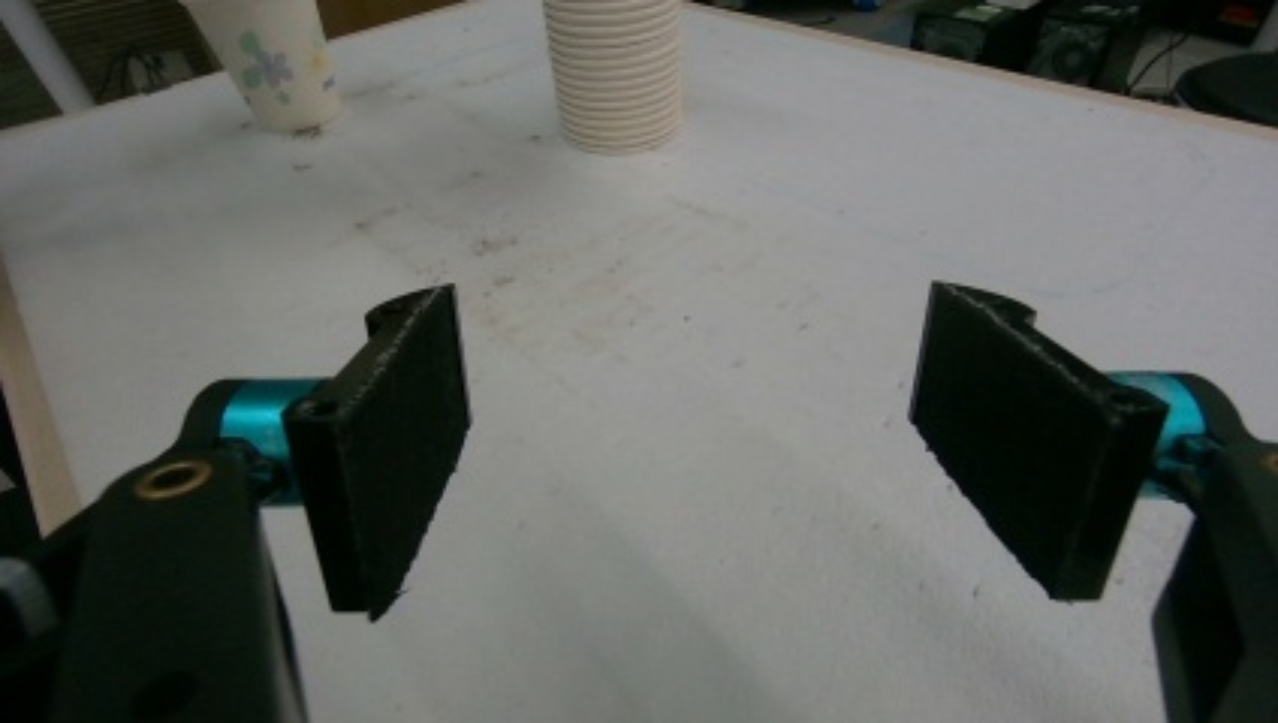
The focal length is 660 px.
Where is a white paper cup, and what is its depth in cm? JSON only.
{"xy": [263, 34], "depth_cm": 38.1}
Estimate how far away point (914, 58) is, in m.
0.442
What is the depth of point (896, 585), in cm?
17.1
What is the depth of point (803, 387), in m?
0.225
